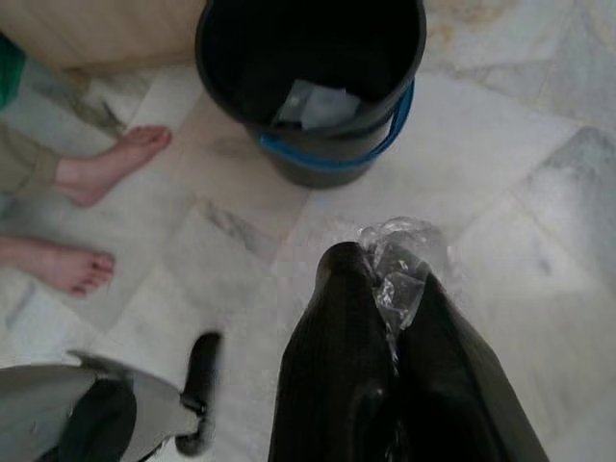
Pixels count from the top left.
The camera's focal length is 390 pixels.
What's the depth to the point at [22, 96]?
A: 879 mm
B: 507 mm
A
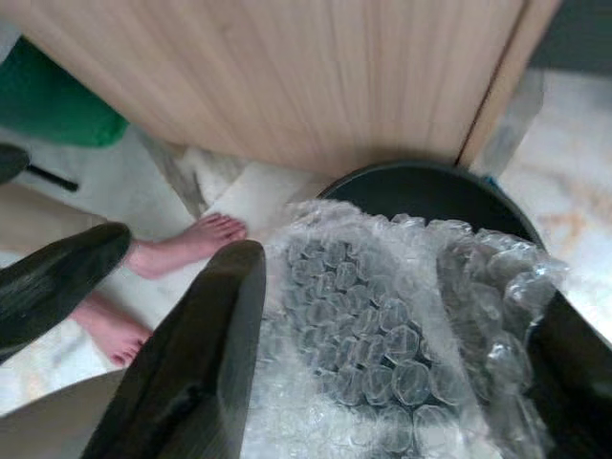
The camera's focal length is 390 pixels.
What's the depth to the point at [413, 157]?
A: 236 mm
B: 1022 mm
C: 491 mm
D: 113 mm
C
